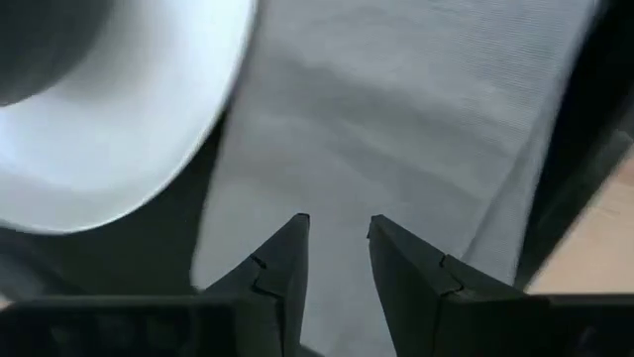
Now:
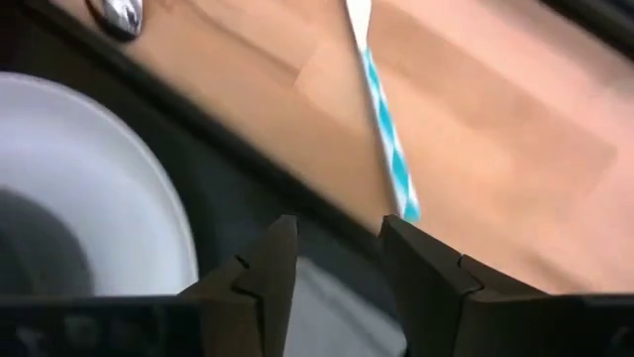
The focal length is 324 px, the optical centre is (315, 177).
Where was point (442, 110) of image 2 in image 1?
out of view
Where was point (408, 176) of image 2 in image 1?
out of view
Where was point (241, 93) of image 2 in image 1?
out of view
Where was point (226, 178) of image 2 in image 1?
out of view
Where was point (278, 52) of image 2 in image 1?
out of view
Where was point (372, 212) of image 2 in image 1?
out of view
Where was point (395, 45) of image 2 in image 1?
out of view
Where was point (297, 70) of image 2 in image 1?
out of view
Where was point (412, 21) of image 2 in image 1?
out of view
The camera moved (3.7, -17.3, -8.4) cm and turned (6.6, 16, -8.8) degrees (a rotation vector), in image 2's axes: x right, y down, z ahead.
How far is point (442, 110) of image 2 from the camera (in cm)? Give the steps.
Match in image 1: out of view, so can't triangulate
Estimated depth ≈ 22.0 cm
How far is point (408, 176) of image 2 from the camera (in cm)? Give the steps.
Match in image 1: out of view, so can't triangulate
Estimated depth ≈ 21.7 cm
